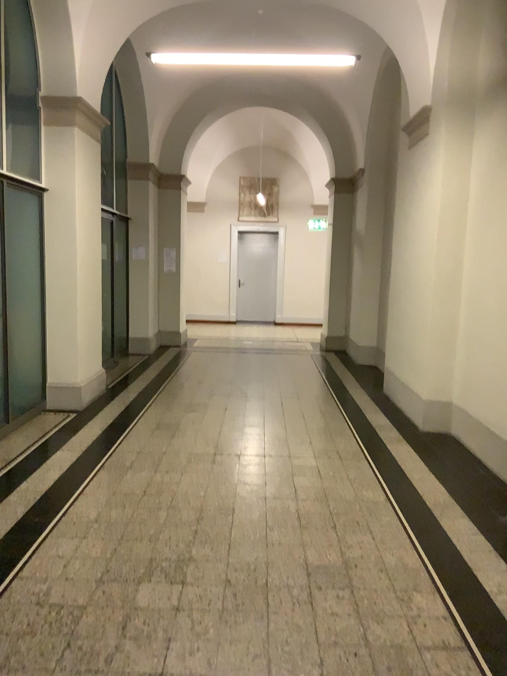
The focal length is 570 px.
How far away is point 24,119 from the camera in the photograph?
489 centimetres

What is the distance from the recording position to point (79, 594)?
2566mm

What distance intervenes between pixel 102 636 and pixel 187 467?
187 cm

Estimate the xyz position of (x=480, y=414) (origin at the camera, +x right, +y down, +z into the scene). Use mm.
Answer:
(1867, 688, 4625)

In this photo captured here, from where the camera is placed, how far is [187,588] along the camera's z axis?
2.63 metres

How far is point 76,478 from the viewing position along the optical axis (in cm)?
388

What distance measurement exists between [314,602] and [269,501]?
1.05 meters

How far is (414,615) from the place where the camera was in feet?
8.14

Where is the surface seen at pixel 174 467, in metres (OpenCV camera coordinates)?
(-0.57, 1.00, 4.12)

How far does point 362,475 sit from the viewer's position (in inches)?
160

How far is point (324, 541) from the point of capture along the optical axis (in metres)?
3.11

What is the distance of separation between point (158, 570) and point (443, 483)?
2.17m

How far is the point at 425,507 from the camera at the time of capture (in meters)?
3.58

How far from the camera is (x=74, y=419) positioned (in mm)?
4965

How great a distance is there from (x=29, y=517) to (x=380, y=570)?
6.59 ft

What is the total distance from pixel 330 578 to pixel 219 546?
2.04 feet

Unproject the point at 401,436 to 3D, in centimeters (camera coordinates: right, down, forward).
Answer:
(130, 92, 493)
